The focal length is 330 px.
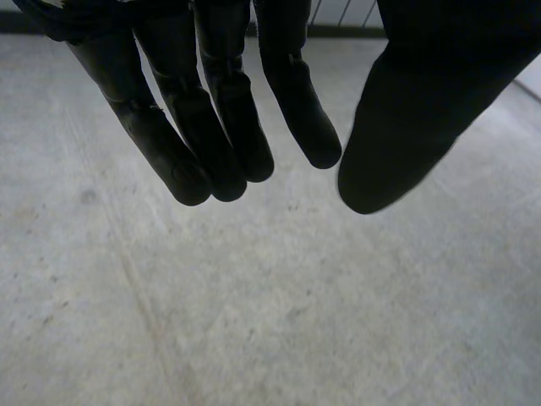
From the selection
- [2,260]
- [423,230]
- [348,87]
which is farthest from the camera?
[348,87]

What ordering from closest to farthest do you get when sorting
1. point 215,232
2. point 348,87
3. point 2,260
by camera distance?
point 2,260
point 215,232
point 348,87

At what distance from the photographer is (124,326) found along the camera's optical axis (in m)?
0.65

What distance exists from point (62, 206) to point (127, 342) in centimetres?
35.8

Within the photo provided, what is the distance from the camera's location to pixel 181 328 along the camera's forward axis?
26.93 inches

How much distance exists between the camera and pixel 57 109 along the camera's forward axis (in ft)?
3.07

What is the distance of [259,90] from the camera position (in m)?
1.28

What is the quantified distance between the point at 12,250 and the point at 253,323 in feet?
1.72

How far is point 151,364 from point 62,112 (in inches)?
29.17

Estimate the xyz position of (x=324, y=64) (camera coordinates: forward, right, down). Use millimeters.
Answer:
(1585, 253, -677)

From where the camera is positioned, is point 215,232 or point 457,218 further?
point 457,218

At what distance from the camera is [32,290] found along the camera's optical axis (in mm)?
645

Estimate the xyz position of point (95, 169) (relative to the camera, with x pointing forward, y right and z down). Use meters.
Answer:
(0.854, -0.454, -0.094)

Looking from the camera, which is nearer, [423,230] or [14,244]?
[14,244]

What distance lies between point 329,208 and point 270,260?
0.28m

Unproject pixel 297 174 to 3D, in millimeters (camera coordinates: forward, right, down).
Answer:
(1067, 86, -100)

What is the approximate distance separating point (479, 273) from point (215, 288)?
83.9 centimetres

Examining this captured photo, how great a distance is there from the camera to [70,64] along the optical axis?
1.06 meters

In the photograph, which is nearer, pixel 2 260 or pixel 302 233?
pixel 2 260

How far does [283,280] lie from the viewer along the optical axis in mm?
824

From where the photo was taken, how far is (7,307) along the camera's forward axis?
616 mm

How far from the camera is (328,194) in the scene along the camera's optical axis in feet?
3.46

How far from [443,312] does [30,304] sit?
984 mm
